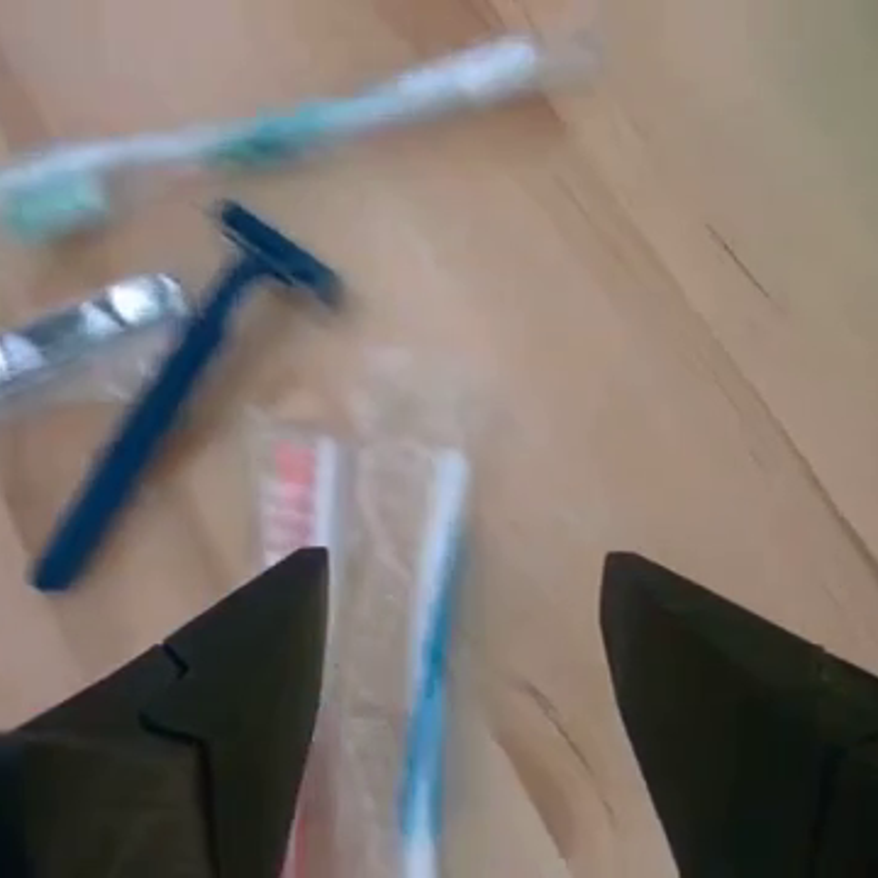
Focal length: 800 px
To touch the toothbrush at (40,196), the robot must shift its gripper 4.5 in left, 1.7 in up and 5.4 in forward.
